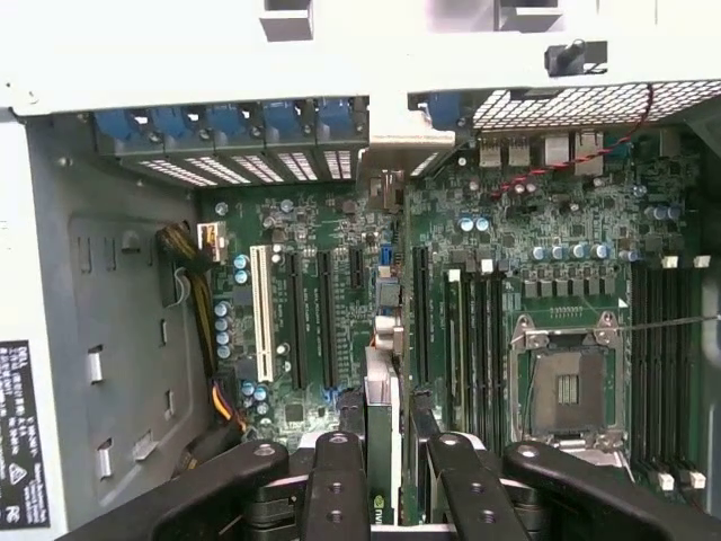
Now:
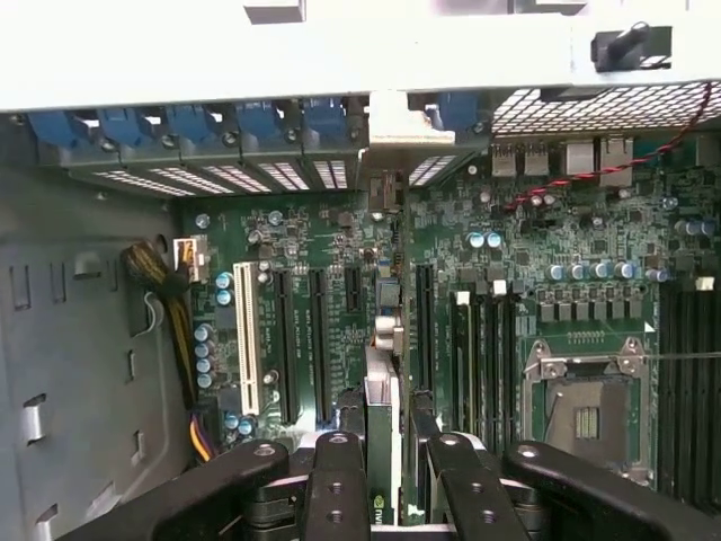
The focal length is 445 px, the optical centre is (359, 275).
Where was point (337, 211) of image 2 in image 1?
[342, 199]
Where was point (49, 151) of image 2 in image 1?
[107, 142]
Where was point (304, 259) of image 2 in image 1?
[313, 243]
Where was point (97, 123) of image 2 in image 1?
[146, 120]
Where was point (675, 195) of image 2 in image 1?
[644, 184]
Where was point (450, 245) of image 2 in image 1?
[443, 229]
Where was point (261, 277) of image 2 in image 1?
[275, 258]
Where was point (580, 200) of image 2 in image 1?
[560, 188]
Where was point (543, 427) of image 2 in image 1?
[528, 393]
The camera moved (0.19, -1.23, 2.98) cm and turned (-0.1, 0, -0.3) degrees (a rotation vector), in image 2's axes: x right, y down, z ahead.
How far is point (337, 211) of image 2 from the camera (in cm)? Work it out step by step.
Same point in image 1: (342, 199)
Lens distortion: small
Without the rotation = (342, 199) rotated by (0.1, 0, 0.3) degrees = (342, 198)
Shift in y = 198 − 211 = -13 px
Pixels from centre = 198 − 275 = -77 px
Depth = (focal length × move down − pixels from centre × move ahead) ÷ shift = (445 × (-1.23) − (-77) × 2.98) ÷ (-13) = (-547.35 − (-229.46)) ÷ (-13) = -317.89 ÷ (-13) = 24.5 cm
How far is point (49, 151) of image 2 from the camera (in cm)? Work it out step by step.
Same point in image 1: (107, 142)
Lens distortion: small
Without the rotation = (107, 142) rotated by (0.1, 0, 0.3) degrees = (108, 140)
Shift in x = 108 − 49 = 59 px
Pixels from centre = 108 − 359 = -251 px
Depth = (focal length × move right − pixels from centre × move ahead) ÷ shift = (445 × 0.19 − (-251) × 2.98) ÷ 59 = (84.55 − (-747.98)) ÷ 59 = 832.53 ÷ 59 = 14.1 cm
